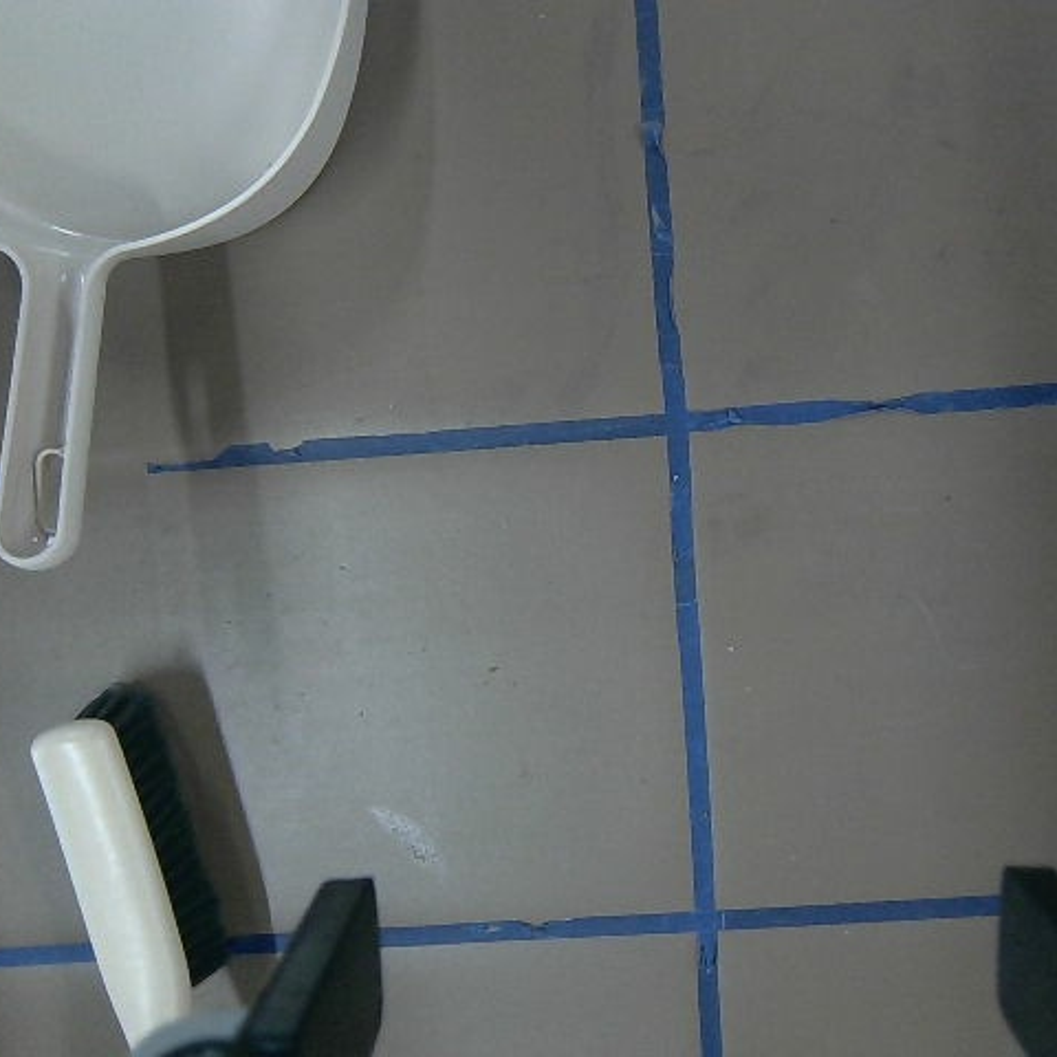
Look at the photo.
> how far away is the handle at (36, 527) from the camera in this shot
around 40.8 centimetres
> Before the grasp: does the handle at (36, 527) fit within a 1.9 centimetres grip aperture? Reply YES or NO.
NO
